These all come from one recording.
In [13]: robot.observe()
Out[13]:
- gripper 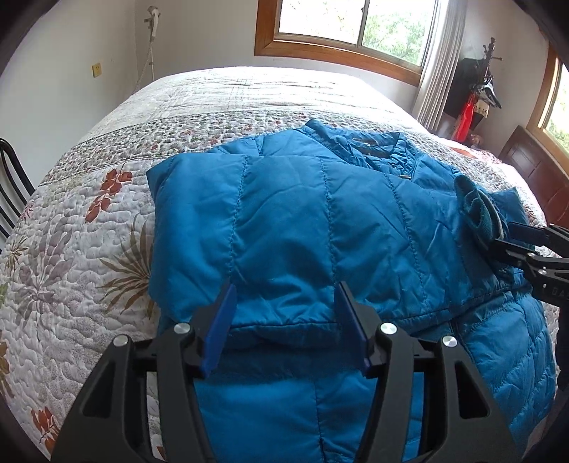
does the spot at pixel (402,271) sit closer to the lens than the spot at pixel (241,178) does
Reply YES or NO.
YES
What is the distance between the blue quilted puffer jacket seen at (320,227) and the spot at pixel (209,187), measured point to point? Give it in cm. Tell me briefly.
About 8.3 cm apart.
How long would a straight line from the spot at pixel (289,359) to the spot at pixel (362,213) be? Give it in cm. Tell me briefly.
approx 10.8 cm
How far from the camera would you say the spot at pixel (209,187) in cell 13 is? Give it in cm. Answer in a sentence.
It's 15.0 cm away.
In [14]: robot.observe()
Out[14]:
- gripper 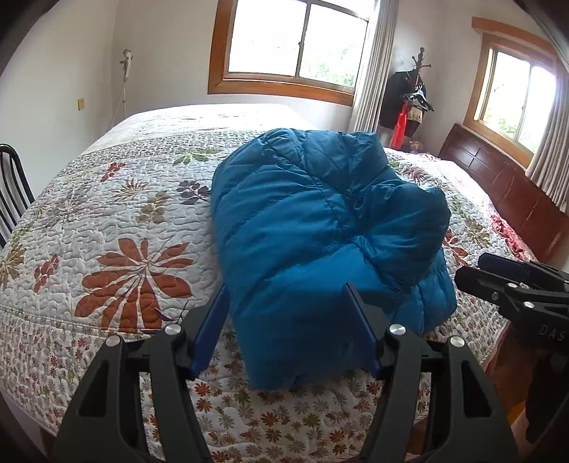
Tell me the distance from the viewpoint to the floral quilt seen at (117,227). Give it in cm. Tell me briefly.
Somewhere near 27.8 cm.
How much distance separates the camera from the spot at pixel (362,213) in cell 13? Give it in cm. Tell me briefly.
Approximately 14.8 cm.
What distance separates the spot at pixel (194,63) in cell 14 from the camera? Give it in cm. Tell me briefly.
Roughly 135.3 cm.
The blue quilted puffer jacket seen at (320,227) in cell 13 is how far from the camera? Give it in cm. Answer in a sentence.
It's 14.1 cm away.
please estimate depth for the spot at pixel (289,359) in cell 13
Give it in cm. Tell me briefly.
Somewhere near 11.4 cm.
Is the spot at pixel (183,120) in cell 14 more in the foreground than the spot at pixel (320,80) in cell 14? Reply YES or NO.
YES
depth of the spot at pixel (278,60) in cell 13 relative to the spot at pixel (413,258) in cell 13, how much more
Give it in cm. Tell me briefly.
By about 116.0 cm.
